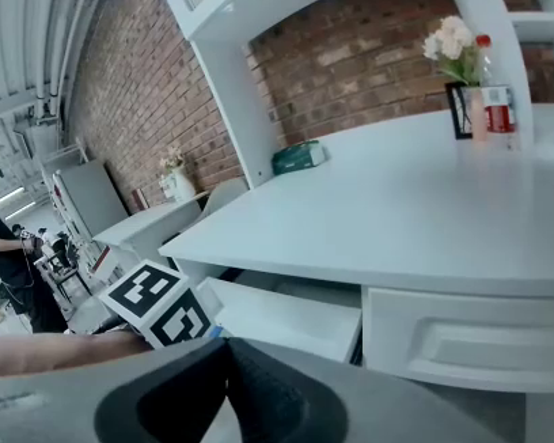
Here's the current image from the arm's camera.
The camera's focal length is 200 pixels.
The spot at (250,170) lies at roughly 66.0 cm from the camera.
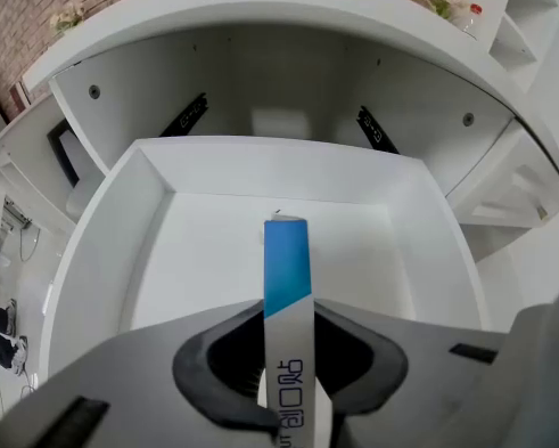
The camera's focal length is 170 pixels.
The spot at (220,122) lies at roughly 43.4 cm from the camera.
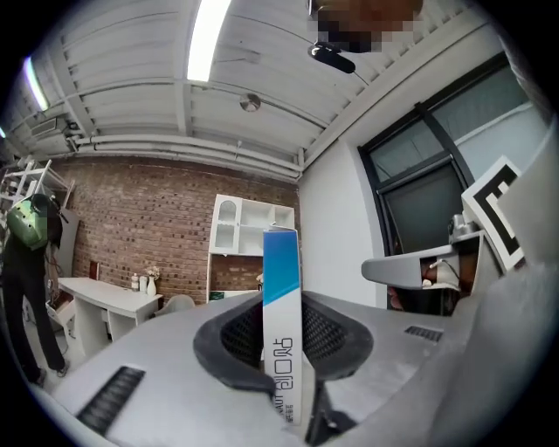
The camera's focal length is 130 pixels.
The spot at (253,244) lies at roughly 174.9 cm from the camera.
